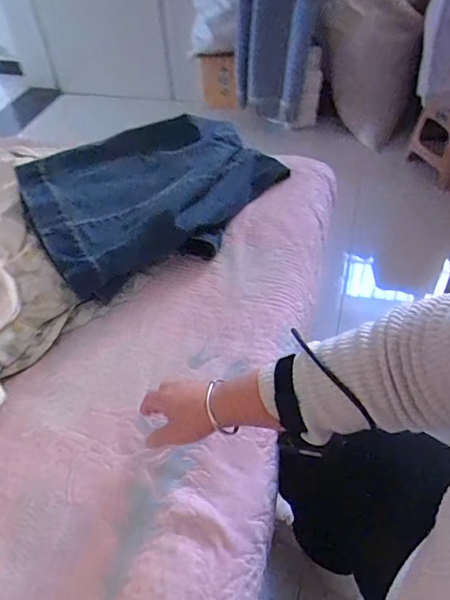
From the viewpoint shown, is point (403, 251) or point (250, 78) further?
point (250, 78)

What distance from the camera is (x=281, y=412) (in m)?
0.479

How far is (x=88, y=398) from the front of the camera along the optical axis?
2.277 feet

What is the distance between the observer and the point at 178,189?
86.6 centimetres

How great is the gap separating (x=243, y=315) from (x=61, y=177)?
40.3 centimetres

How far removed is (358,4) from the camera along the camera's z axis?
6.469 ft

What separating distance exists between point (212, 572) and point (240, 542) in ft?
0.153

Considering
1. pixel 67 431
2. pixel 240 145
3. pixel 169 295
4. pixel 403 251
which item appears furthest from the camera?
pixel 403 251

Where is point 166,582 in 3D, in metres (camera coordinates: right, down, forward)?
(-0.065, 0.312, 0.532)

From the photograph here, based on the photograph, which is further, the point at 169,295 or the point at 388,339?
the point at 169,295

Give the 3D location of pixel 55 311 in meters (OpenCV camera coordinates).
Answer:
(-0.270, 0.018, 0.766)

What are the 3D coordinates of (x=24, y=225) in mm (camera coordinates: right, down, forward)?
(-330, -123, 794)

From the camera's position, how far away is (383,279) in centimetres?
193.3

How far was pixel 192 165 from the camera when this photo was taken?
2.994 feet

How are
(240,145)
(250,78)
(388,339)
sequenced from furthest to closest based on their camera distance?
(250,78), (240,145), (388,339)

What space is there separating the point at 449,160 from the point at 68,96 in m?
1.933

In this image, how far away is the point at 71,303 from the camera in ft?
2.566

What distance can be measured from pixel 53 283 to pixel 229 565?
483 millimetres

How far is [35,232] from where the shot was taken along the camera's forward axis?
2.567 ft

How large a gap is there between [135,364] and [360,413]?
39.5 centimetres

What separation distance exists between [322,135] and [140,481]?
2091 mm

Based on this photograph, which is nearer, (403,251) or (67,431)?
(67,431)

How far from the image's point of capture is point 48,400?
69.4 centimetres
